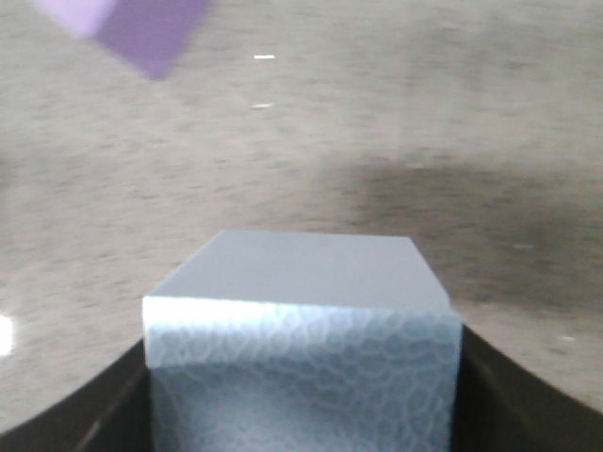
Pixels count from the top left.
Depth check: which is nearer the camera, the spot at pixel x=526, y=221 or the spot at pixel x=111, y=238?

The spot at pixel x=526, y=221, by the look of it.

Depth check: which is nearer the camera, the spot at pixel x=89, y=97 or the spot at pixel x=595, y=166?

The spot at pixel x=595, y=166, by the look of it.

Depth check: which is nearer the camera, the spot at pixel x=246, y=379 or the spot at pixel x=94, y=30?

The spot at pixel x=246, y=379, by the look of it.

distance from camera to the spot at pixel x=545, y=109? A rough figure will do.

Approximately 222 millimetres.

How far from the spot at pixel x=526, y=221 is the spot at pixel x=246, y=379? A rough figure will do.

Roughly 179 millimetres.

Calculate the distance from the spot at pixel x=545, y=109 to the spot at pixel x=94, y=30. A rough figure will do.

Around 207 millimetres.

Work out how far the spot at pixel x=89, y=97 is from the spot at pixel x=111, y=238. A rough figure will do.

Roughly 82 millimetres in a straight line.

